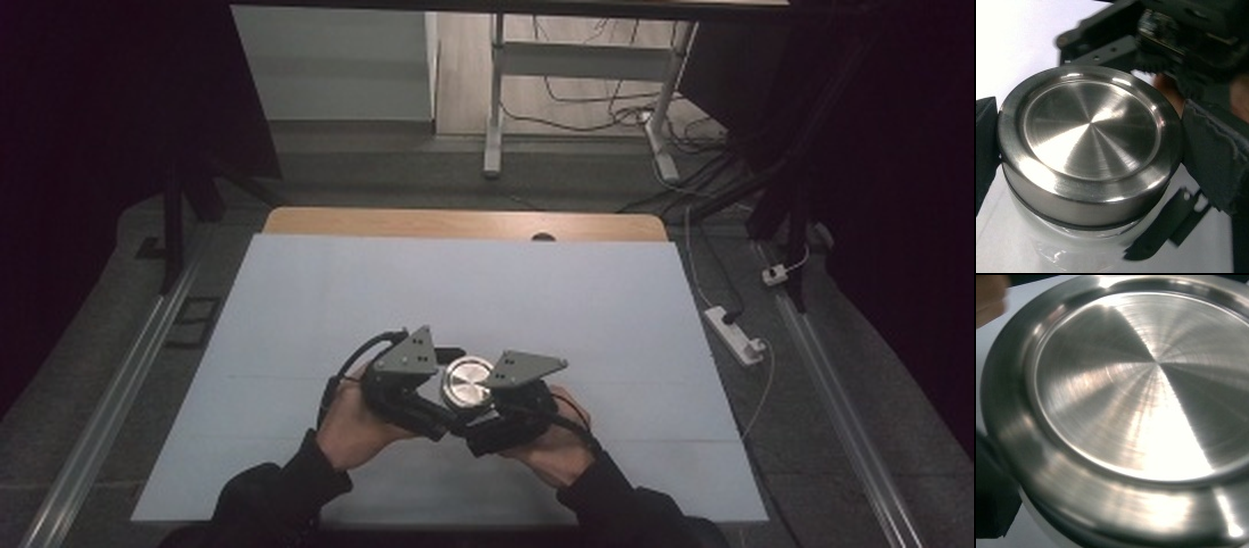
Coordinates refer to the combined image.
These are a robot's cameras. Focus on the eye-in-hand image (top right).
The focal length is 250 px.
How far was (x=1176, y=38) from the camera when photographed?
11.8 cm

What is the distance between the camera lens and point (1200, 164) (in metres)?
0.097

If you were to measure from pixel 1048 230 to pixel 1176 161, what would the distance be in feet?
0.178

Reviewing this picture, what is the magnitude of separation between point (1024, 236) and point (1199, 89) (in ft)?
0.577

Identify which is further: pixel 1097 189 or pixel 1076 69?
pixel 1076 69

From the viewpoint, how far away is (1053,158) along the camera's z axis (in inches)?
3.34

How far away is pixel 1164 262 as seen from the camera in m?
0.207

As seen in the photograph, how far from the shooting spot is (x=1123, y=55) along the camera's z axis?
5.15 inches

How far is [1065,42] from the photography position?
14.8cm

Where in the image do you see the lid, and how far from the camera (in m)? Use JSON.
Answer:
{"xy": [1091, 133], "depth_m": 0.094}

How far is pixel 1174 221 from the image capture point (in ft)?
0.380

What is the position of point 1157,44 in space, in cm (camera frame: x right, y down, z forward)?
(2.1, -4.4, 12.2)

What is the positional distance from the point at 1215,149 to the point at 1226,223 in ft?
0.569

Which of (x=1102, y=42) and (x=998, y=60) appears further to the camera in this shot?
(x=998, y=60)

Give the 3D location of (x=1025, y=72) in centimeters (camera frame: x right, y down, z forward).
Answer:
(-11.8, -8.7, 32.1)

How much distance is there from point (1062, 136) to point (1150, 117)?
1.44 inches

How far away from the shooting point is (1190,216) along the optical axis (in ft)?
0.385
